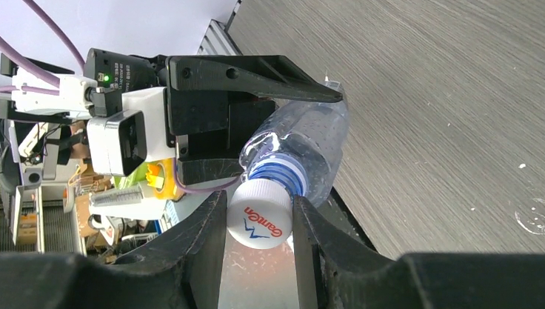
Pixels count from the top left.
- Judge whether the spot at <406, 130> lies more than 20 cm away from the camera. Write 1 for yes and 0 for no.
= 1
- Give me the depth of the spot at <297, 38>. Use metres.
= 0.554
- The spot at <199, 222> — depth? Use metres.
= 0.099
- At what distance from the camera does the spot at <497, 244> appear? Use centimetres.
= 32.1
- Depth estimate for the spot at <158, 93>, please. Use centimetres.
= 24.8
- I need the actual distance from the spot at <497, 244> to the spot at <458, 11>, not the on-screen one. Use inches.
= 9.9
